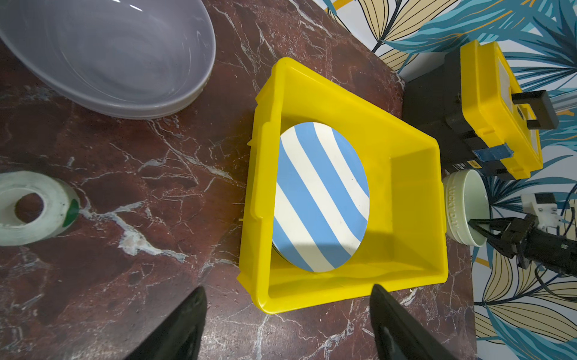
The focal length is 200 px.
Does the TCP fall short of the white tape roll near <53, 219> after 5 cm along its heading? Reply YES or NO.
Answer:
YES
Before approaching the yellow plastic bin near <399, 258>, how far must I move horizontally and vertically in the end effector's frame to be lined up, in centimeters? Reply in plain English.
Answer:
Aligning the claw with the yellow plastic bin near <399, 258> in the gripper's frame takes 23.2 cm right and 23.4 cm down.
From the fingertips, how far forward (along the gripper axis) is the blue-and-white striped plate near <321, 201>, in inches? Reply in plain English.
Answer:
In the pointing direction, the distance still to close between the jaws and the blue-and-white striped plate near <321, 201> is 7.6 in.
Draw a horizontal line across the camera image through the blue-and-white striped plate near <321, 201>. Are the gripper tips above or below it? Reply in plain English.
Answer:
The gripper tips appear below the blue-and-white striped plate near <321, 201> in the camera image.
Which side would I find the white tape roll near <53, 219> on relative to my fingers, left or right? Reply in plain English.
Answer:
Relative to the end effector, the white tape roll near <53, 219> falls on the left.
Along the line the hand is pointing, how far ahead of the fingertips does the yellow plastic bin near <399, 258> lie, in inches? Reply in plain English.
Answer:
Counting only the direction the gripper points, the yellow plastic bin near <399, 258> is ahead of the jaw tips by 9.4 in.
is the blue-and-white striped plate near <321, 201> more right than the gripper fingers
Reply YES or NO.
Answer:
YES
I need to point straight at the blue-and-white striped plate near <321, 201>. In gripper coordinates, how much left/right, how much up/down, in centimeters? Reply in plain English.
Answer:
Aligning the claw with the blue-and-white striped plate near <321, 201> in the gripper's own frame takes 5.2 cm right and 7.5 cm down.
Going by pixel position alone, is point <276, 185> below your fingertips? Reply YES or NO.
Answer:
NO.
